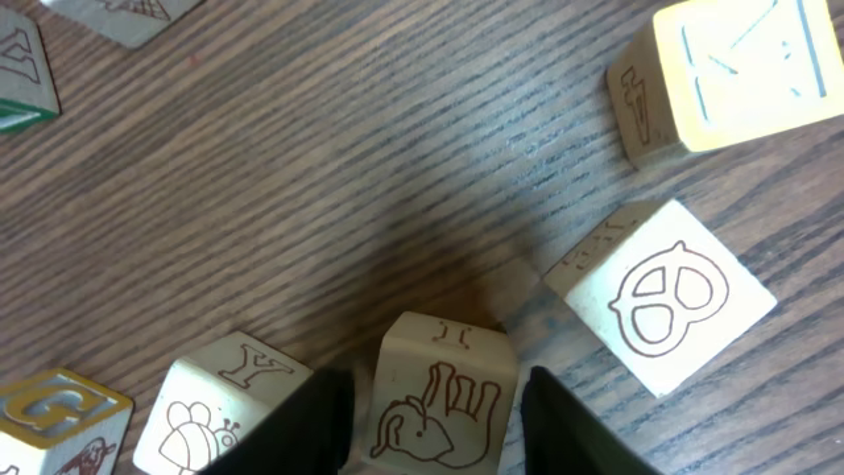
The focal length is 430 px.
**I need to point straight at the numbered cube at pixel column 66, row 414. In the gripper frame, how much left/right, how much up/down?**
10.1 cm left; 2.6 cm down

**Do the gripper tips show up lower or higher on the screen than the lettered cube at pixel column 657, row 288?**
lower

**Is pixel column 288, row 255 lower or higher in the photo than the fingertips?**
higher

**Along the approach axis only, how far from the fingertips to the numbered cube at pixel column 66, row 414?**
1.5 cm

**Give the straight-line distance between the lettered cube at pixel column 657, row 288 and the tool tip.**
5.4 cm

